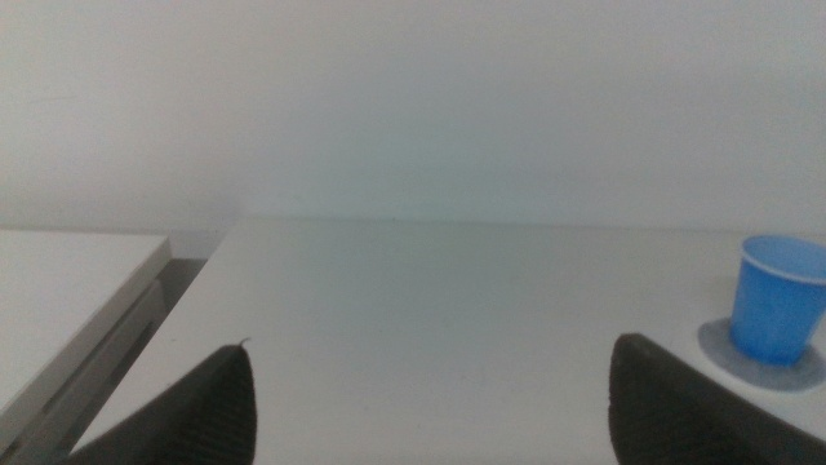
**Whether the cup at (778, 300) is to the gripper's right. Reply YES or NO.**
YES

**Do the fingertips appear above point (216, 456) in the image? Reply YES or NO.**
YES

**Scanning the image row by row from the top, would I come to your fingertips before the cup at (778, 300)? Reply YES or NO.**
NO

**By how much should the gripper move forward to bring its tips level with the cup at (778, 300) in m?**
0.250

